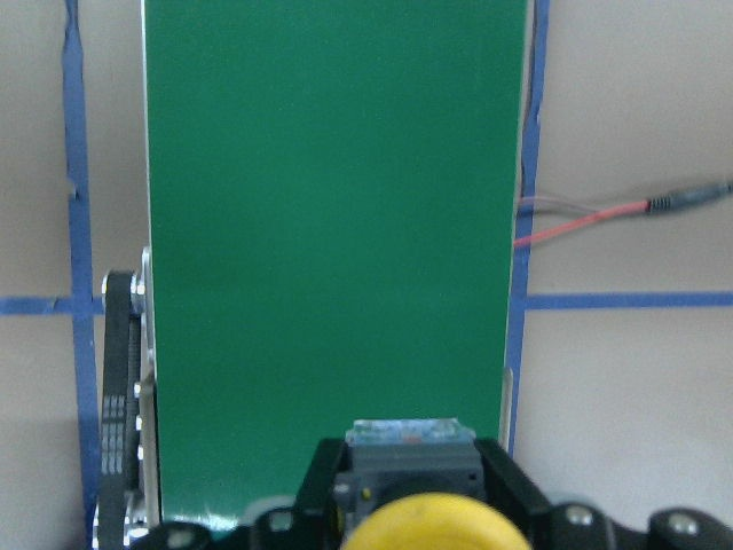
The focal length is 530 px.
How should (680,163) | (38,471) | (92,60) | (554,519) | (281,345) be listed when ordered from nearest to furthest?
1. (554,519)
2. (281,345)
3. (92,60)
4. (38,471)
5. (680,163)

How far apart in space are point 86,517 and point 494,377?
235mm

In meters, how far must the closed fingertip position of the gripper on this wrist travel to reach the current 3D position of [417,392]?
0.076

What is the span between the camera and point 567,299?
0.317 metres

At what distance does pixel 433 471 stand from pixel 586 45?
0.264 metres

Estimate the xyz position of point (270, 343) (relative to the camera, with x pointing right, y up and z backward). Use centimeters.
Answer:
(-4.3, -3.0, -22.1)

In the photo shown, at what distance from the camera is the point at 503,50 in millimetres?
217

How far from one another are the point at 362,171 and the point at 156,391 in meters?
0.123

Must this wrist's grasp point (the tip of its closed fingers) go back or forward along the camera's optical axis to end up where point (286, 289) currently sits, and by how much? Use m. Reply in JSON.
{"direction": "forward", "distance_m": 0.059}

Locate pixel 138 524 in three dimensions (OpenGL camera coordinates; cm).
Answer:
(-10.0, -10.7, -22.4)

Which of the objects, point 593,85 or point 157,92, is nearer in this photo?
point 157,92

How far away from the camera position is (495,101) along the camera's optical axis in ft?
0.722

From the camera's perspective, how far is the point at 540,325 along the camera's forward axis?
1.039 ft

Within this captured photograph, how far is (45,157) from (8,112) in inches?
1.02

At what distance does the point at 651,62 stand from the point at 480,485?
0.281 meters

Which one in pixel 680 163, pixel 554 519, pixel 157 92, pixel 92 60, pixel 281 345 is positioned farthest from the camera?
pixel 680 163

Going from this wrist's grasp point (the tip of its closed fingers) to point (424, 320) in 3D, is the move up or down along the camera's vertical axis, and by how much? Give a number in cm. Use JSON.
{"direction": "up", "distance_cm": 3.9}

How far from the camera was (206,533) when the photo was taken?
0.342 ft

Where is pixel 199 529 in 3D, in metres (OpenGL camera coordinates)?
(-0.035, -0.052, -0.106)

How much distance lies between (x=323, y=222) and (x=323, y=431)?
0.297 feet

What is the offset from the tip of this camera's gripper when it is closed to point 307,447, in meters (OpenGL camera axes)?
(-0.039, -0.016, -0.071)

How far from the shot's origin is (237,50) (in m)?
0.200

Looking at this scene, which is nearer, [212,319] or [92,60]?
[212,319]

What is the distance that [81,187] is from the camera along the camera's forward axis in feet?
0.869

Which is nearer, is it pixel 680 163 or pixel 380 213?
pixel 380 213

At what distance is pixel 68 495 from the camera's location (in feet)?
0.939

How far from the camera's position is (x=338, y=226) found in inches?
8.59
